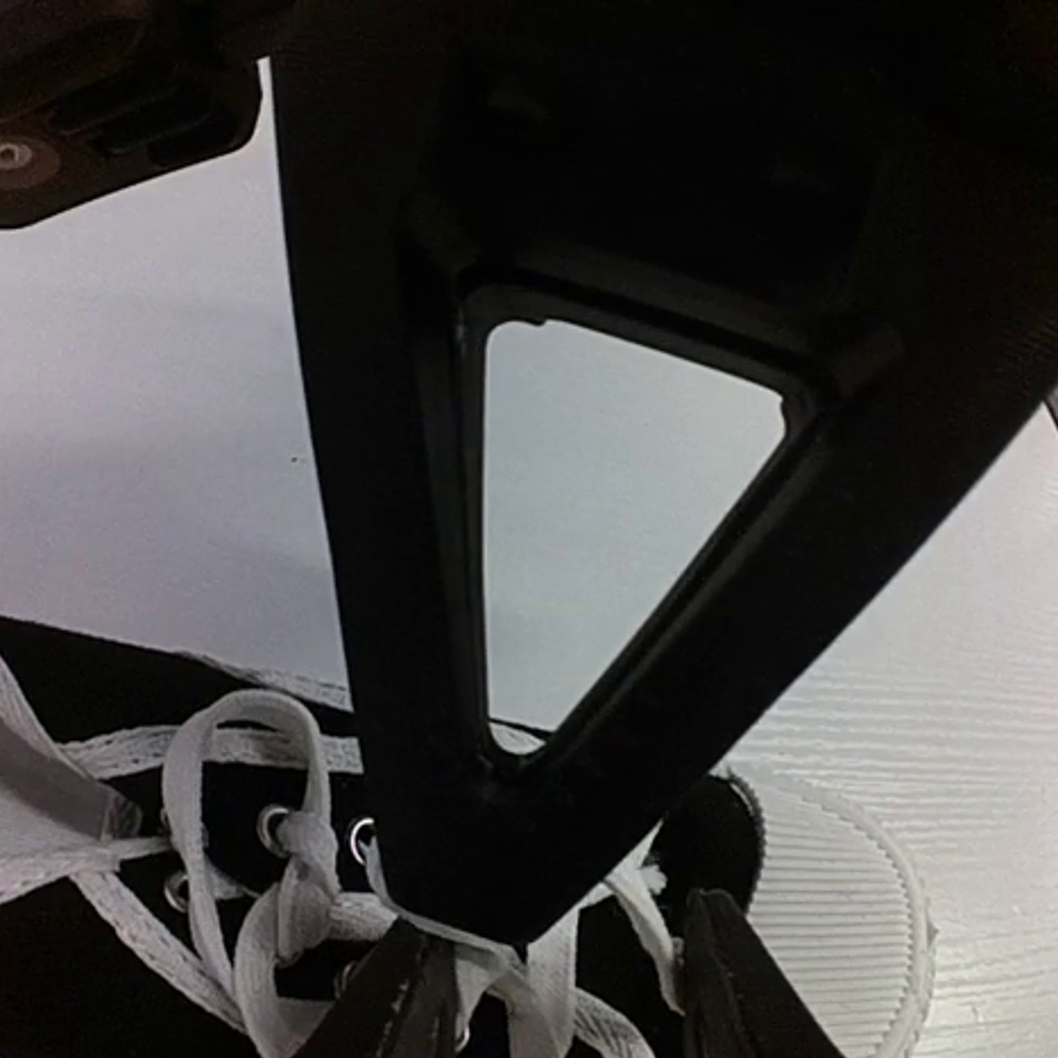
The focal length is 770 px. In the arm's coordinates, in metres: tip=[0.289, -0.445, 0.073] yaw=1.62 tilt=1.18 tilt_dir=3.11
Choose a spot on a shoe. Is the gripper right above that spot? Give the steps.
Shoe: pixel (55, 683)
Spot straight below the gripper: (571, 929)
Offset right in the image ≈ -0.079 m
Offset up in the image ≈ 0.025 m
Image right, in the arm's axes = (cos(yaw), sin(yaw)) = (cos(1.62), sin(1.62)) = (-0.049, 0.999)
Image up, in the arm's axes = (-sin(yaw), cos(yaw)) = (-0.999, -0.049)
Move = offset right * image right + offset up * image up = -0.079 * (-0.049, 0.999) + 0.025 * (-0.999, -0.049) = (-0.021, -0.080) m
Goal = tip + move = (0.289, -0.445) + (-0.021, -0.080) = (0.268, -0.525) m
Length of the move = sqrt((-0.021)^2 + (-0.080)^2) = 0.083 m
Lined up (within 0.02 m)? 0.083 >= 0.02, so no
